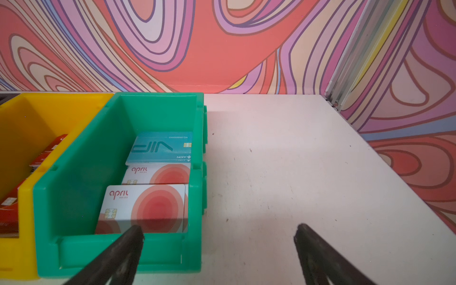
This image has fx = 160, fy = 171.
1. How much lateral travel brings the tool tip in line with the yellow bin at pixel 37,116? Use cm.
Just about 24.9 centimetres to the left.
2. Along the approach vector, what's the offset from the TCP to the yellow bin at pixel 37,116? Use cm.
That'd be 15.2 centimetres.
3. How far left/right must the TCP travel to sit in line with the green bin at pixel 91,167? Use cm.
Roughly 12.3 centimetres to the left.
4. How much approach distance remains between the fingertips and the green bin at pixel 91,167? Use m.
Estimated 0.068 metres.
